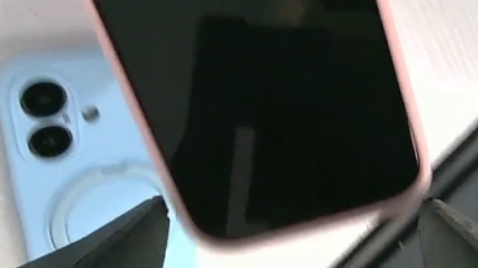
Distance, please: fingertips to the pink phone case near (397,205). Answer in centimeters. Round it.
Answer: 3
